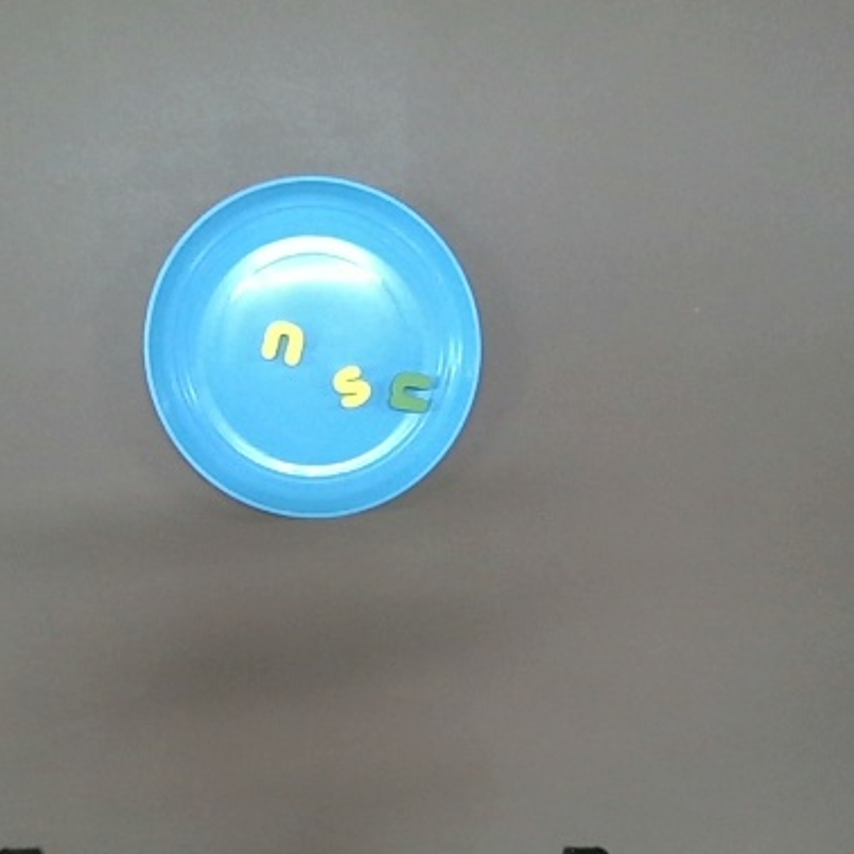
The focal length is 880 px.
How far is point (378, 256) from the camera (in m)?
0.522
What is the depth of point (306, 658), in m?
0.587
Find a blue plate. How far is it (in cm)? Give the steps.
Pixel: (312, 333)
Opposite edges: (312, 177), (312, 516)
Size in the image = 516 - 177 = 339 px
Real size ≈ 19.7 cm
Distance = focal length × real size / size in the image = 880 × 19.7 / 339 = 51.1 cm
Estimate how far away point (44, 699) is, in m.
0.578
